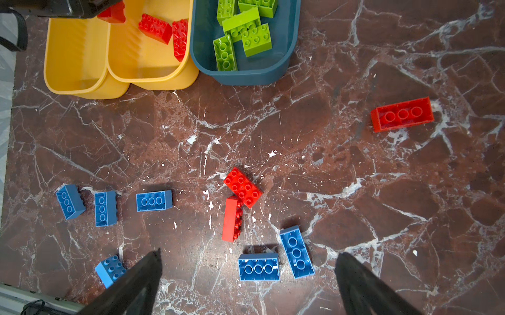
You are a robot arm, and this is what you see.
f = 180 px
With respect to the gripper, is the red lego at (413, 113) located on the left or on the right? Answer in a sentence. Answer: Compared with the jaws, the red lego at (413, 113) is off to the right.
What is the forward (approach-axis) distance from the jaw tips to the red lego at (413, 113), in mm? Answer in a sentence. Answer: Counting only the direction the gripper points, the red lego at (413, 113) is ahead of the jaw tips by 185 mm.
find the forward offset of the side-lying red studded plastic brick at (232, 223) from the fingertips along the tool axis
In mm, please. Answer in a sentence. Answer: Ignoring sideways offset, the side-lying red studded plastic brick at (232, 223) is ahead of the fingertips along the tool axis by 149 mm.
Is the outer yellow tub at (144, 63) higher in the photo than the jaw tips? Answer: Yes.
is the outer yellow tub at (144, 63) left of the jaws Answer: yes
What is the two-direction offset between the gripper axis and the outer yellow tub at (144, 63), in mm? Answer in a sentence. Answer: The in-plane displacement from the gripper axis to the outer yellow tub at (144, 63) amounts to 207 mm to the left and 86 mm up.
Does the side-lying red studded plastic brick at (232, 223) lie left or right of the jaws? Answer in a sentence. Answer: Aligning the TCP with the side-lying red studded plastic brick at (232, 223) requires a shift to the left.
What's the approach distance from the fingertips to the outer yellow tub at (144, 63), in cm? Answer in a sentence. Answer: For the fingertips to be even with the outer yellow tub at (144, 63), the arm must advance 35.8 cm.
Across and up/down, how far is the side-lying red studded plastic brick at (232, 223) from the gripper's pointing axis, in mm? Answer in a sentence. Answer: Aligning the claw with the side-lying red studded plastic brick at (232, 223) in the gripper's own frame takes 19 mm to the left and 128 mm down.
